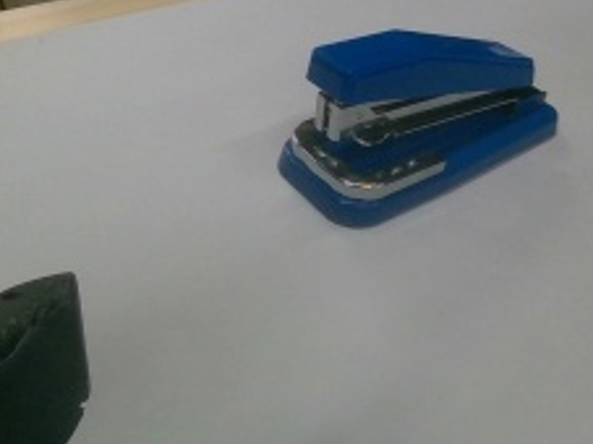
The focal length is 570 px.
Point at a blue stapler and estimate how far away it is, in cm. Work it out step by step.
Position in the image: (432, 108)
Endpoints: (281, 167), (517, 55)
Size in pixels = √((517 - 281)² + (167 - 55)²) = 261 px
Physical size ≈ 11.3 cm
Distance from the camera = focal length × physical size / size in pixels = 570 × 11.3 / 261 = 24.7 cm
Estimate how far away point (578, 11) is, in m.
0.384
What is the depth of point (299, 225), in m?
0.220
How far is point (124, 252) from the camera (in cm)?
20.7
